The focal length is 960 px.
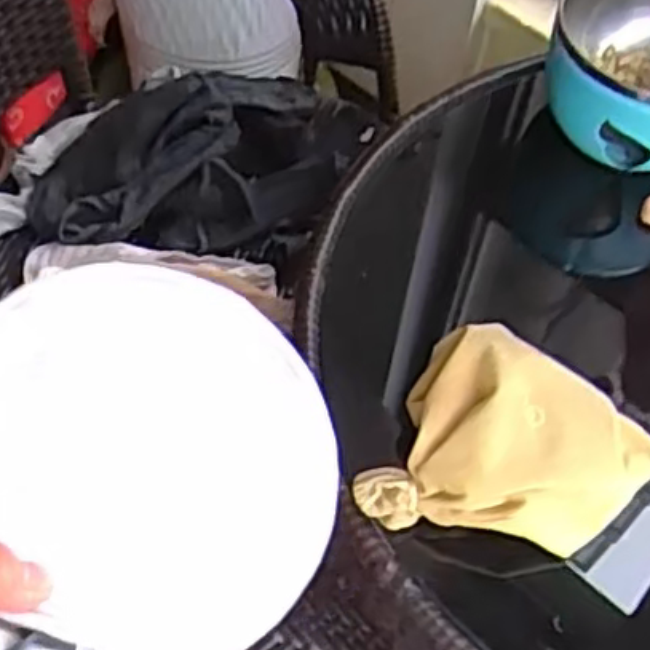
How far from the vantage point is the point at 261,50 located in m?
1.226

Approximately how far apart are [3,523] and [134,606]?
0.059m

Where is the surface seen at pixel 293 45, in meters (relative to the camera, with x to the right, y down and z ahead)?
(-0.040, -0.345, 1.221)

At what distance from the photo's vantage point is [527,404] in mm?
549

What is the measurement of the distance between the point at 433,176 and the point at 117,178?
28.14 inches

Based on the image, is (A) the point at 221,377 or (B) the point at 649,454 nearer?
(A) the point at 221,377

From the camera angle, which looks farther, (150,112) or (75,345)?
(150,112)

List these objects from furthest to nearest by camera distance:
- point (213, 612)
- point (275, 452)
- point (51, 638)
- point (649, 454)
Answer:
point (649, 454) > point (275, 452) > point (213, 612) > point (51, 638)

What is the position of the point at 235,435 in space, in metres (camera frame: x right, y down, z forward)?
(-0.039, 0.048, 0.415)

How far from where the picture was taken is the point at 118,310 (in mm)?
402

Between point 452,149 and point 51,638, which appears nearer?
point 51,638

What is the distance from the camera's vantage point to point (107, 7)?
1.288m

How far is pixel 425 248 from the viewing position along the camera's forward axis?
5.263 feet

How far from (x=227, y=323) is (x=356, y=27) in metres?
0.606

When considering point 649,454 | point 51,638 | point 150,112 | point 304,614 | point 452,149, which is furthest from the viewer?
point 452,149

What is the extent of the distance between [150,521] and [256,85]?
0.675 meters

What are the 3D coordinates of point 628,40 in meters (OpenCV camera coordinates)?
(0.226, -0.211, 0.744)

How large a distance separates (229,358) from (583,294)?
136.6 centimetres

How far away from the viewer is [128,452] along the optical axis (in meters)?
0.391

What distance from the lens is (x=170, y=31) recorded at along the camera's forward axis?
48.15 inches

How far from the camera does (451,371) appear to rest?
1.833 ft

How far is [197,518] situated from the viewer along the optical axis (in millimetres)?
392

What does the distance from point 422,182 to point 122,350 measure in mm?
1149
